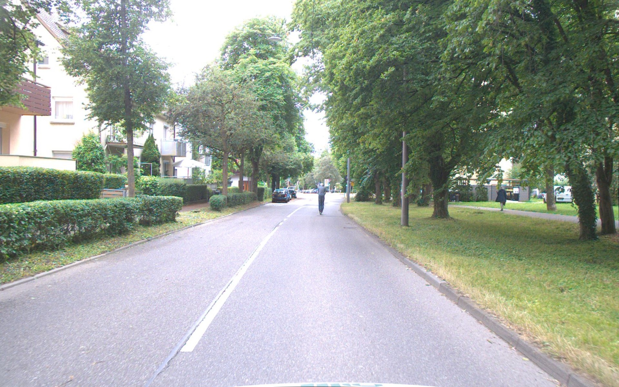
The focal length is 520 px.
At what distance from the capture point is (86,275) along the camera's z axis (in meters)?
8.95

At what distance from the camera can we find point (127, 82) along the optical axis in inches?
606

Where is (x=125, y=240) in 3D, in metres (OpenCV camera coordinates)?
(-5.00, 1.27, 13.78)

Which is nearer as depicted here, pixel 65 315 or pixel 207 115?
pixel 65 315

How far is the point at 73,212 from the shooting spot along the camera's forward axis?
11152 millimetres

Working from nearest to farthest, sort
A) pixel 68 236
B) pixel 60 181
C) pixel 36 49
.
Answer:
1. pixel 36 49
2. pixel 68 236
3. pixel 60 181

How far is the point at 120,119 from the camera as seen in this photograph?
18.0 meters

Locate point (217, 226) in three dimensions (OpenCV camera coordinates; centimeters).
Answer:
(-378, 135, 2025)

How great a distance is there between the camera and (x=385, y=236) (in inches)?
596

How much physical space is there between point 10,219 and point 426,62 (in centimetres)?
928

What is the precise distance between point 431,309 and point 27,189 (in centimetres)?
1375

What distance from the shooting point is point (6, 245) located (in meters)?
9.01

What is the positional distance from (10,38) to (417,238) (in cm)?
1061

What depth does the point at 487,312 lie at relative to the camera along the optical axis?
20.7 feet

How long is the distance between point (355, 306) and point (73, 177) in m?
15.2

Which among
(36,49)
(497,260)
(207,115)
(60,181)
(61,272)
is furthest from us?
(207,115)

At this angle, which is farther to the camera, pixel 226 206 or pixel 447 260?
pixel 226 206

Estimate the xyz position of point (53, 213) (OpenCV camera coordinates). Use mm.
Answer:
(-5159, 439, 10297)

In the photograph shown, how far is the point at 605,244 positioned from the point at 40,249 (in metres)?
14.4

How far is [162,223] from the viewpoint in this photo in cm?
1861

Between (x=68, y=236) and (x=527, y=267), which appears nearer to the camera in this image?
(x=527, y=267)

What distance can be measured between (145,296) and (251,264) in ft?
11.0

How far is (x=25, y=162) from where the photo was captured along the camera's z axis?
693 inches
